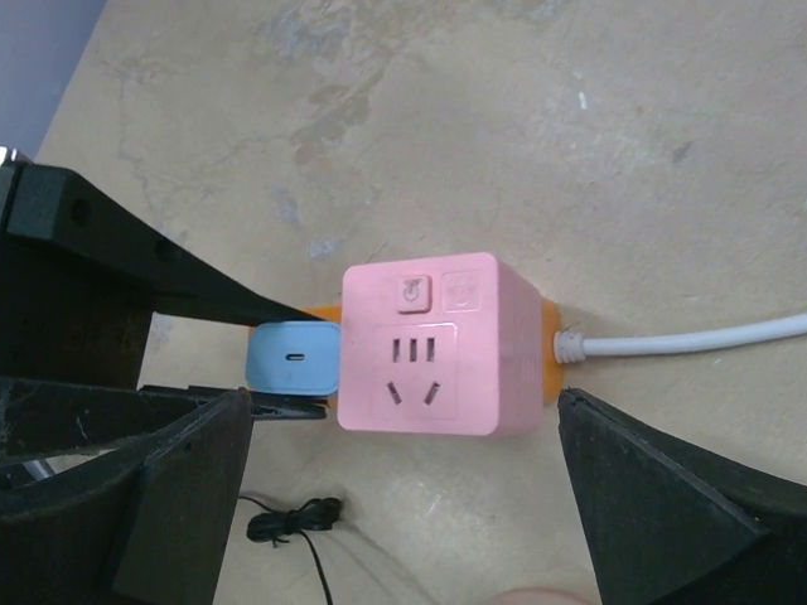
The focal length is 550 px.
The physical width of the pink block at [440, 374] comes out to 7 cm.
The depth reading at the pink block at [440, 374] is 18 cm.
